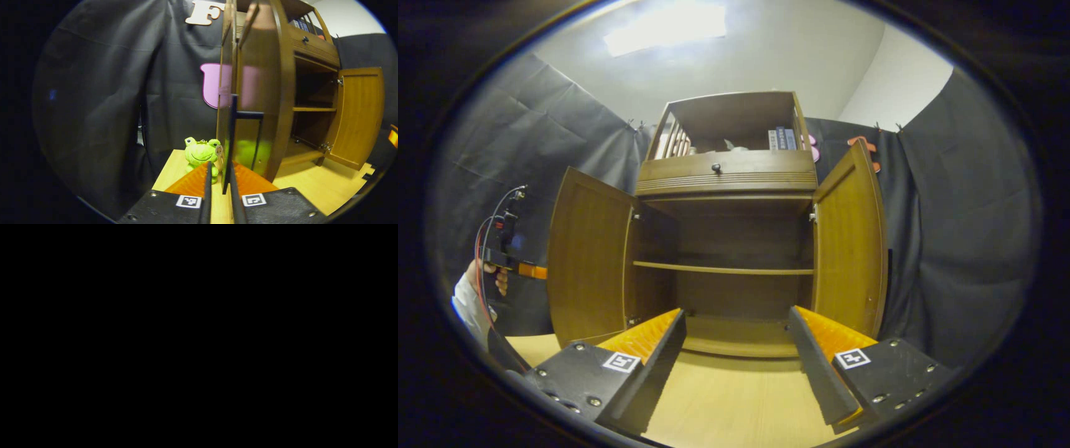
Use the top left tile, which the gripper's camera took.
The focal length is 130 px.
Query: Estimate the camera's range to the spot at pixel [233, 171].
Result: 4.3 inches.
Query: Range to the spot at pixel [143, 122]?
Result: That's 23.5 inches.
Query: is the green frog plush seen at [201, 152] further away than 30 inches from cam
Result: No
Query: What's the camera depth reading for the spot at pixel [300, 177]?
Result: The spot at pixel [300, 177] sits about 14.6 inches away.
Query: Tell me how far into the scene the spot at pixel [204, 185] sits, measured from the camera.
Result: Somewhere near 3.5 inches.
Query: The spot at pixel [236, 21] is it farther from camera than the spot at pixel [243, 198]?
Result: Yes
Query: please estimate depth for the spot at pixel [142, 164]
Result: Depth: 24.0 inches.
